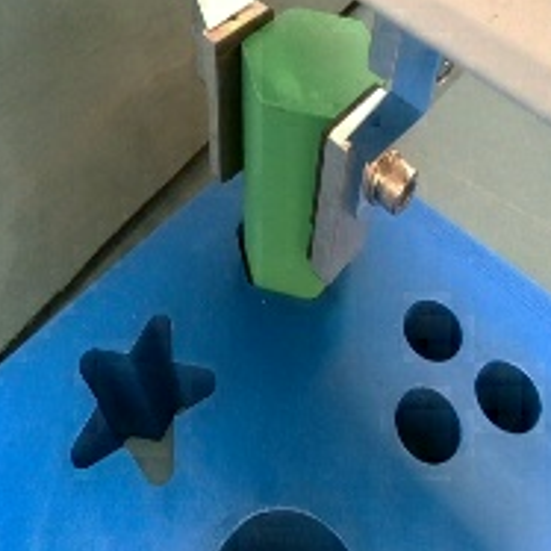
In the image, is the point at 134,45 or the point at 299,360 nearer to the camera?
the point at 299,360

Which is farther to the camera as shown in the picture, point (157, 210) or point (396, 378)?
point (157, 210)

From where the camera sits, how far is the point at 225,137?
14.1 cm

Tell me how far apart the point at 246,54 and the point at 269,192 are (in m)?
0.03

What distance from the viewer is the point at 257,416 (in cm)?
14.0

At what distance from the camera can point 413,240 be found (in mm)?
175

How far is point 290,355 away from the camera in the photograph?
0.15 metres

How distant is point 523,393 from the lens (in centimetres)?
14.7

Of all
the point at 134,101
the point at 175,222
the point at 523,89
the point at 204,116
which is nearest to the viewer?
the point at 523,89

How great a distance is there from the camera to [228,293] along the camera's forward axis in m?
0.17

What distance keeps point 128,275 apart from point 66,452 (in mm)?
54

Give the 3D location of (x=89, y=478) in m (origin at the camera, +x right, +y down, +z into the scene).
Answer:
(-0.054, 0.045, 0.130)

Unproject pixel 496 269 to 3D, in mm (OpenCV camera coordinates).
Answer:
(77, -1, 165)

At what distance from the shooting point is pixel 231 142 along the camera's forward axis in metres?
0.14

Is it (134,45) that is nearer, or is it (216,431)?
(216,431)

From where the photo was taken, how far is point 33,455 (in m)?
0.14

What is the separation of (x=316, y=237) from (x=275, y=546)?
0.07 metres

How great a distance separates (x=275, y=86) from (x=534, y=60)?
70 mm

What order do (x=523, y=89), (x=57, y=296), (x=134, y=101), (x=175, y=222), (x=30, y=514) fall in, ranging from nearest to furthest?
1. (x=523, y=89)
2. (x=30, y=514)
3. (x=175, y=222)
4. (x=57, y=296)
5. (x=134, y=101)

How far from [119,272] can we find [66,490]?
0.06m

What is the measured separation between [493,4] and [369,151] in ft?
0.16

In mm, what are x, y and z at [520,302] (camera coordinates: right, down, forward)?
(82, 7, 158)

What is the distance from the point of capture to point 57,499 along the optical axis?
0.418 ft
